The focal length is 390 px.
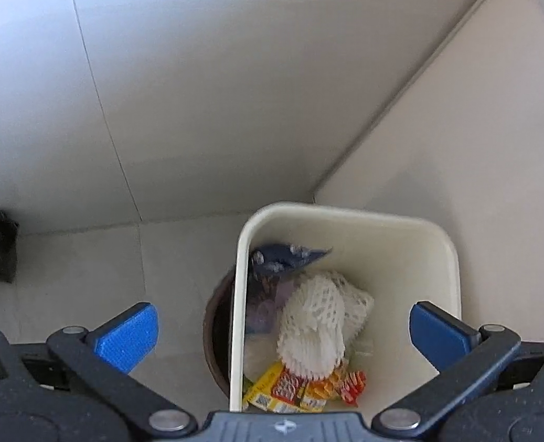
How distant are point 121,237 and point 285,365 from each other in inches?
19.12

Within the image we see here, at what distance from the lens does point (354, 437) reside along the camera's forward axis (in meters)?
0.06

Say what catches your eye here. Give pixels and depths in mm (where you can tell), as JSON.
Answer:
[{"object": "bin", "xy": [439, 273], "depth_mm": 363}, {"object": "foam net", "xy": [313, 326]}]

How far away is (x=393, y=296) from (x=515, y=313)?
16.5 centimetres

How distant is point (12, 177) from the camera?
43.4 centimetres

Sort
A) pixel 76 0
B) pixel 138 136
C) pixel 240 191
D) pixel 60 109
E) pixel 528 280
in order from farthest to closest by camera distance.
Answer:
pixel 240 191
pixel 138 136
pixel 60 109
pixel 528 280
pixel 76 0

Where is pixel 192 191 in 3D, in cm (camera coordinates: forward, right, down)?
(62.9, -13.0, -4.8)

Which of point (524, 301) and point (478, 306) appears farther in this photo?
point (478, 306)

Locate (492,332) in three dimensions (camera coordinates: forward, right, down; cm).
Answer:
(8.8, 5.8, 3.0)

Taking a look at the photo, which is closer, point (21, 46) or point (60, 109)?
point (21, 46)

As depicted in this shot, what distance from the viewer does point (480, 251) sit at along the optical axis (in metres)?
0.34

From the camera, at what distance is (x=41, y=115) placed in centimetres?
32.6

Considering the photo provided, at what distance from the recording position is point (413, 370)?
405 mm

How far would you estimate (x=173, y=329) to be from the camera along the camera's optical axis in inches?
29.18

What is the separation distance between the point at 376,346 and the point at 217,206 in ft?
1.33

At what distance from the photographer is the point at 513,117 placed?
27.6cm

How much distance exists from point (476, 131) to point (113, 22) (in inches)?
12.76

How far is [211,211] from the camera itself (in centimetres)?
78.0
